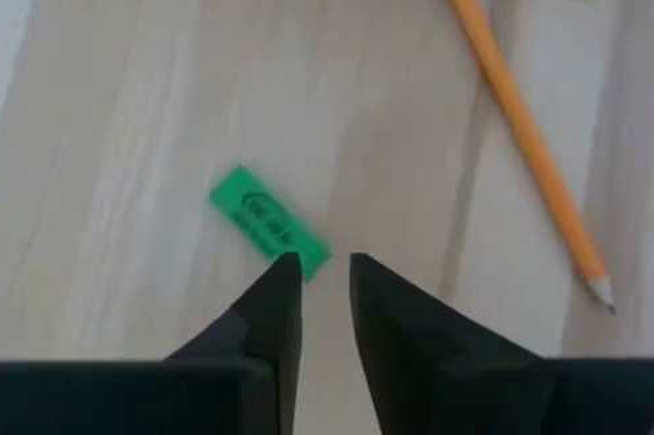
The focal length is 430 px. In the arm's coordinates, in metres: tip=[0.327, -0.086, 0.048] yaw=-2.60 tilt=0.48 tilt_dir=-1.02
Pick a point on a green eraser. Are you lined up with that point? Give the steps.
Green eraser: at (267, 222)
Spot straight below the gripper: (317, 269)
Error right in the picture ≈ -0.018 m
Error up in the picture ≈ 0.017 m
Picture right, in the arm's axes = (cos(yaw), sin(yaw)) = (cos(-2.60), sin(-2.60)) = (-0.857, -0.516)
Picture up, in the arm's axes = (-sin(yaw), cos(yaw)) = (0.516, -0.857)
Move = error right × picture right + error up × picture up = -0.018 × (-0.857, -0.516) + 0.017 × (0.516, -0.857) = (0.024, -0.005) m
Goal = tip + move = (0.327, -0.086) + (0.024, -0.005) = (0.351, -0.091) m
Distance to move = √(0.024² + (-0.005)²) = 0.025 m
Lined up (within 0.02 m)? 0.025 ≥ 0.02, so no
